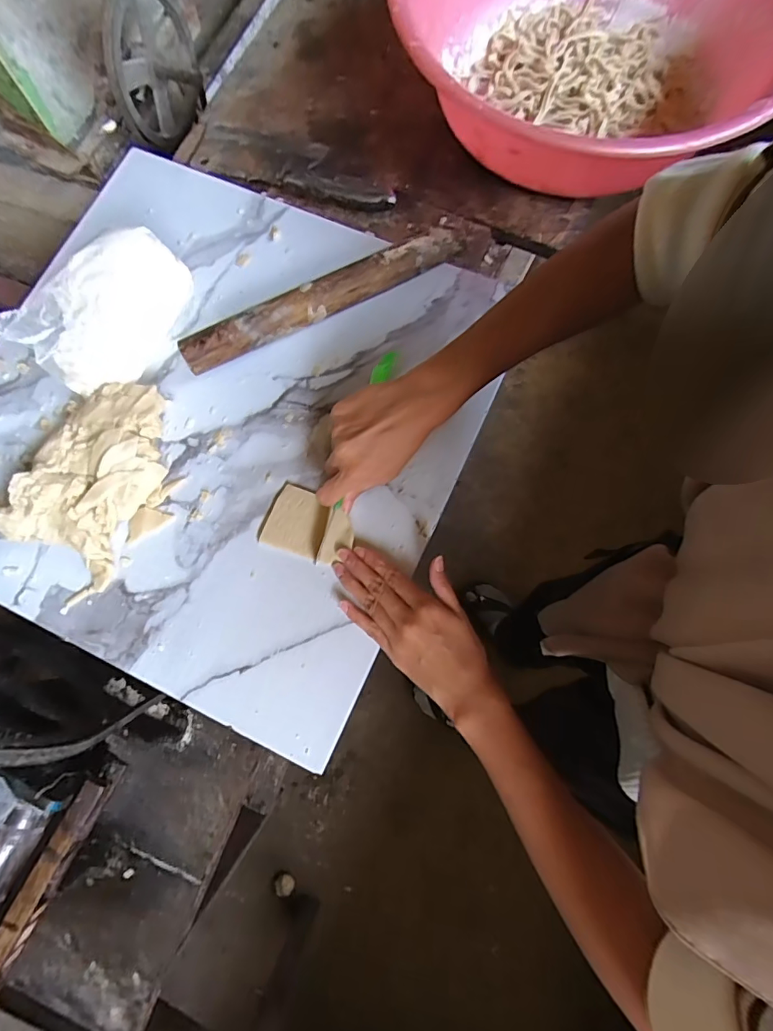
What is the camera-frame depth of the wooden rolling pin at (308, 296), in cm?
47.1
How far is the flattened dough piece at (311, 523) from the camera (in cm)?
43.5
